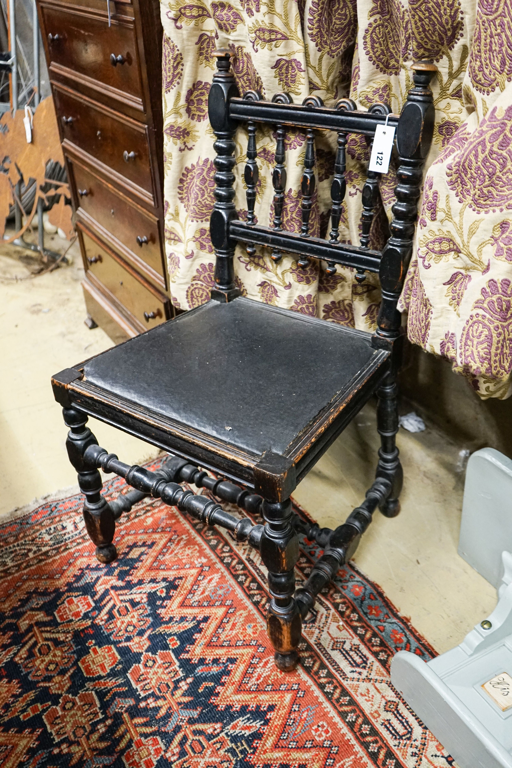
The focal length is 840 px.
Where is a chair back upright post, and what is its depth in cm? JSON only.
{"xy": [406, 195], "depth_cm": 138.5}
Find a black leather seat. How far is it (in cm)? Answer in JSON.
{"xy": [239, 373], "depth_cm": 143.0}
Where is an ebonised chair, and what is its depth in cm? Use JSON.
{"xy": [259, 363], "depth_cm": 145.5}
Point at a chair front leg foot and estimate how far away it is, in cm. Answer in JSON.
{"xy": [281, 584], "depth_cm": 133.9}
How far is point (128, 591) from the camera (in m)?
1.622
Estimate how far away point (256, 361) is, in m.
1.461
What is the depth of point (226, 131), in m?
1.582
